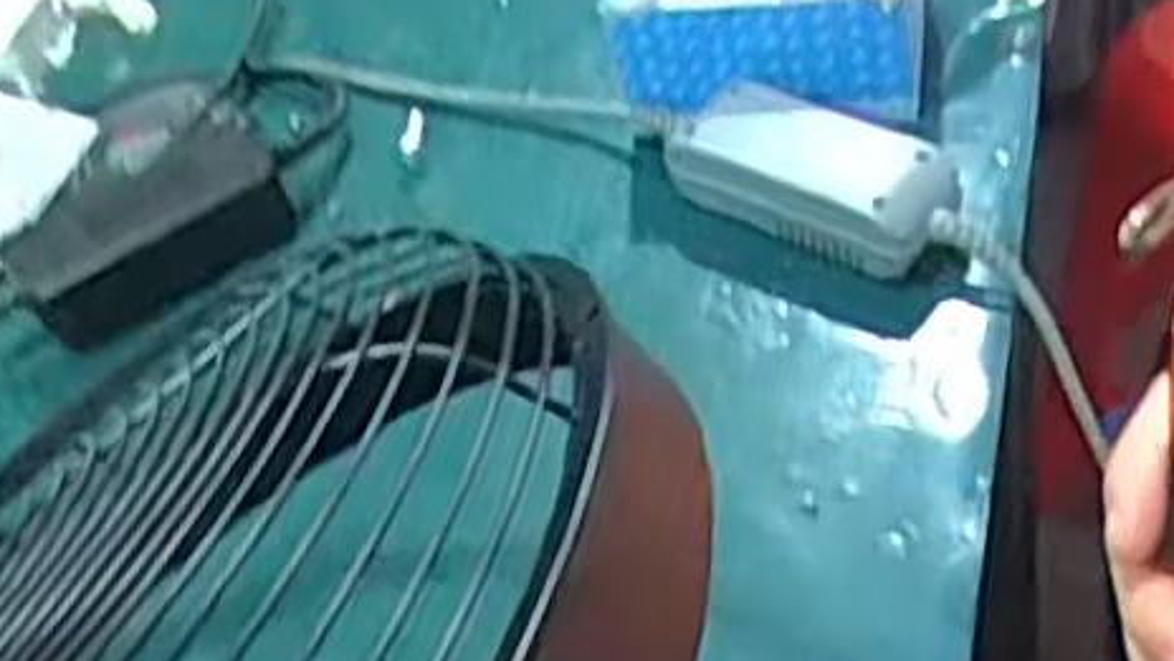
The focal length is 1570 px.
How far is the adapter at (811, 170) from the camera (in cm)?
66.1
